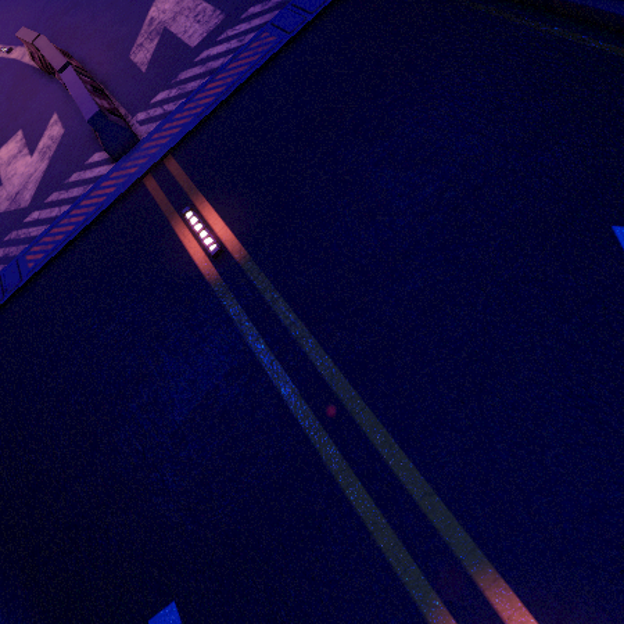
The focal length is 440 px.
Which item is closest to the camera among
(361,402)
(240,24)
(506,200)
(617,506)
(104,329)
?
(617,506)

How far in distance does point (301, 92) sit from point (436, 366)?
4880mm

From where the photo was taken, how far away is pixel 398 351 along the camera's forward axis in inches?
175

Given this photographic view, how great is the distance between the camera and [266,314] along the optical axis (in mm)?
5301

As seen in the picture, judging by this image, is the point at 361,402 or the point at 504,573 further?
the point at 361,402

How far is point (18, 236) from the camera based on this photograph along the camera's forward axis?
8.60m

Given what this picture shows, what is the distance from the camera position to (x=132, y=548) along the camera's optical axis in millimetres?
4565

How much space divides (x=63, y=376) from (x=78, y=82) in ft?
19.1

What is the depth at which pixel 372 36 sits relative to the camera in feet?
22.5

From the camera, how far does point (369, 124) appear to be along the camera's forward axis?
6059mm

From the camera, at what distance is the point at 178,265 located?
6314 millimetres

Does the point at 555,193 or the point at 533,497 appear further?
the point at 555,193

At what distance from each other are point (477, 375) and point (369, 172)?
2.90m

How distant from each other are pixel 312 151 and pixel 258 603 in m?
5.42

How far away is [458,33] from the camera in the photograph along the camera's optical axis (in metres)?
6.15

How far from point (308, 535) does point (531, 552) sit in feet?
5.90

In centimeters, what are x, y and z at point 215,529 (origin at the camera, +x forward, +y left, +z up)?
(432, 98, -221)

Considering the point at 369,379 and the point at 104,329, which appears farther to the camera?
the point at 104,329

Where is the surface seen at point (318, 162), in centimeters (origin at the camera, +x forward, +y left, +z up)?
(611, -6, 198)

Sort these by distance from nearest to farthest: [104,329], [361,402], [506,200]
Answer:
1. [361,402]
2. [506,200]
3. [104,329]

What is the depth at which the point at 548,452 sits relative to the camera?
3601 millimetres

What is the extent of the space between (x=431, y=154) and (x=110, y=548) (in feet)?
19.1

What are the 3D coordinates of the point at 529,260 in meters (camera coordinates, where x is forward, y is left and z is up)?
(4.39, -2.03, 0.47)
